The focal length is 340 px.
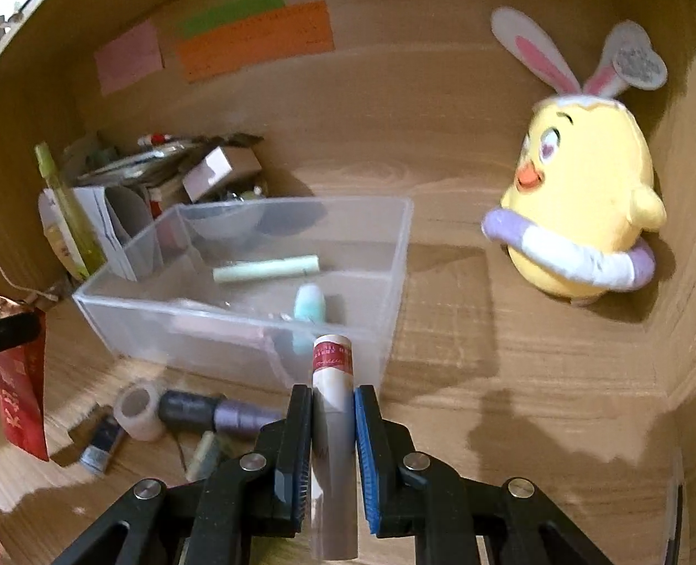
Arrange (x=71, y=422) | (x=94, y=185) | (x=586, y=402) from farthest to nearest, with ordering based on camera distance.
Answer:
1. (x=94, y=185)
2. (x=71, y=422)
3. (x=586, y=402)

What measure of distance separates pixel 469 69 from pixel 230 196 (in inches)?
12.06

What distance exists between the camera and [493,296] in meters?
0.284

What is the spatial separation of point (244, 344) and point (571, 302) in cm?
27.3

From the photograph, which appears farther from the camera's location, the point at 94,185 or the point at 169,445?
the point at 94,185

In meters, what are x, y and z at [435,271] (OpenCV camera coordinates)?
(0.084, -0.011, 0.321)

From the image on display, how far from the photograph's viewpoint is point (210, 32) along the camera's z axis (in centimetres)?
31.6

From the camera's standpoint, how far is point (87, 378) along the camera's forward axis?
0.247 m

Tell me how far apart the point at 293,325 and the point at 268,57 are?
0.334 m

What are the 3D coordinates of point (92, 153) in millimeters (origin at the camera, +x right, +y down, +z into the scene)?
(-415, -227, 419)

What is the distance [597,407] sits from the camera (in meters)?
0.178

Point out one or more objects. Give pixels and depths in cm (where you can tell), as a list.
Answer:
- tape roll (138, 408): 20.1 cm
- teal tube (309, 306): 26.9 cm
- purple-capped bottle (213, 413): 18.8 cm
- red band (332, 357)
- yellow chick plush (579, 210): 19.8 cm

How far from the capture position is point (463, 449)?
6.94 inches

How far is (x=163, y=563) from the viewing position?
0.147 ft

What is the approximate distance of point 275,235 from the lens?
1.100 ft

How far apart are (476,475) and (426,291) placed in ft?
0.560

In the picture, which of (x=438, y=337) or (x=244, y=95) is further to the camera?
(x=244, y=95)

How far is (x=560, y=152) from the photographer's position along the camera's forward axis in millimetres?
205
